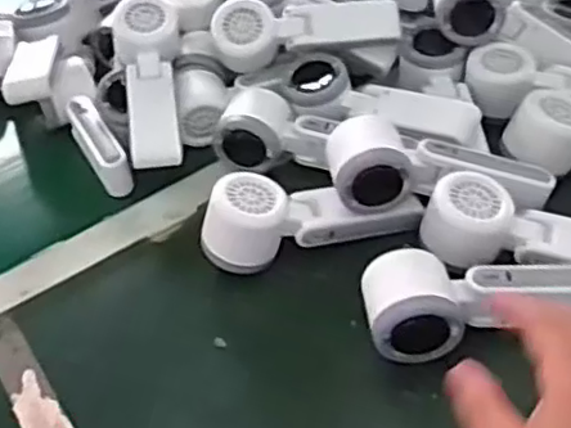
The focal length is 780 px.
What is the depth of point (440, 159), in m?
0.568
